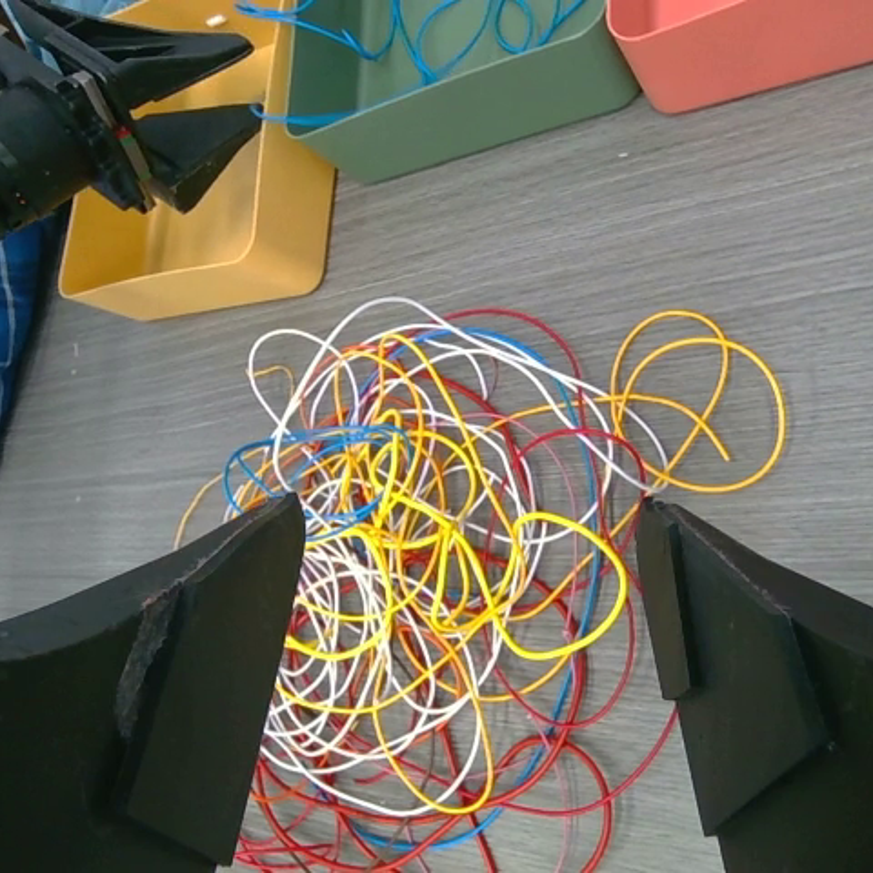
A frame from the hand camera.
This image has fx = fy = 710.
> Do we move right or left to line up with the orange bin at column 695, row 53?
right
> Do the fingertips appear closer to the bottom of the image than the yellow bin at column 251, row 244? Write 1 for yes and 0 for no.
1
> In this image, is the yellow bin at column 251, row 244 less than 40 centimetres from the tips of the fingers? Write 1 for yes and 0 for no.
1
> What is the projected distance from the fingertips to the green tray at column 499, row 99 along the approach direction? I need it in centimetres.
25.6
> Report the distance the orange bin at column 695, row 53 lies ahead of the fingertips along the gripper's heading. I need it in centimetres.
22.4
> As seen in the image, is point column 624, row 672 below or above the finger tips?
below
